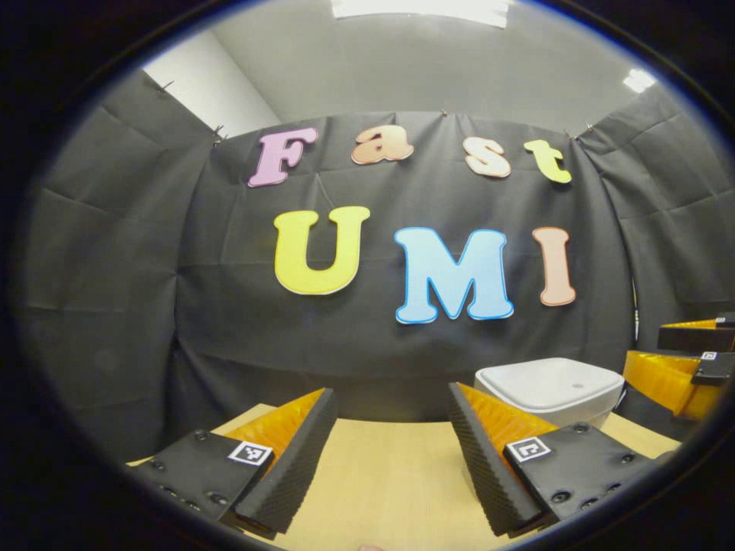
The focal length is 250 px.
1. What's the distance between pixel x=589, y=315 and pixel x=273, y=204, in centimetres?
129.5 cm
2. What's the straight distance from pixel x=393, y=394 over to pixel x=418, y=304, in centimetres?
33.5 cm
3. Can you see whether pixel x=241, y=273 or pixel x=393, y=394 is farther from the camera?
pixel x=241, y=273
